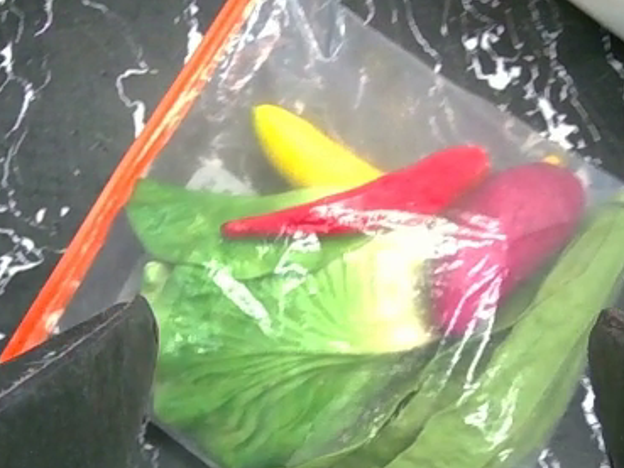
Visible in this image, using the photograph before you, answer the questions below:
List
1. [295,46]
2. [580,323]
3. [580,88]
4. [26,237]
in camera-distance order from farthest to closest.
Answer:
[580,88] → [295,46] → [26,237] → [580,323]

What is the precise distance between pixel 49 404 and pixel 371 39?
0.383 metres

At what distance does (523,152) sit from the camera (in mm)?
452

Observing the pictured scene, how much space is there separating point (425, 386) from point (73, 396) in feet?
0.728

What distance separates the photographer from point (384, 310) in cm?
32.1

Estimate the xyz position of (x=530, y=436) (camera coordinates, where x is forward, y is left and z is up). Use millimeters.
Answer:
(323, -99, -92)

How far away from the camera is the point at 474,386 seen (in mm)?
316

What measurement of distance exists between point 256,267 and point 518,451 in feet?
0.467

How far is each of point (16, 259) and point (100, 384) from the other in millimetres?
287

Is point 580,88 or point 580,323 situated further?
point 580,88

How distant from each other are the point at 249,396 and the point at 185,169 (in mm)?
140

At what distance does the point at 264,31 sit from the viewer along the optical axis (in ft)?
1.428

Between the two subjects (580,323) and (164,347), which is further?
(580,323)

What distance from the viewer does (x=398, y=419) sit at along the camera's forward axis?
1.025ft

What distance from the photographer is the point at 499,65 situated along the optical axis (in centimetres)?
46.6

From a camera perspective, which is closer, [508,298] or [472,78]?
[508,298]

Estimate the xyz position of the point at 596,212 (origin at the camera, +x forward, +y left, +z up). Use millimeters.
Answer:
(354, -142, 11)

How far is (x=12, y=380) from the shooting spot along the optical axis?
0.109 m

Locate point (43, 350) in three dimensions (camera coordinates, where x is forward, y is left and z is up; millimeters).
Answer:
(122, 43, -19)

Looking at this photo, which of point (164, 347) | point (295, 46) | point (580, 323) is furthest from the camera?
point (295, 46)

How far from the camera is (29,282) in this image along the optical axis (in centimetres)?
38.6

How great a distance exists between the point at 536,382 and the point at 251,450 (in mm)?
131

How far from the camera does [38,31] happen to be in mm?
421
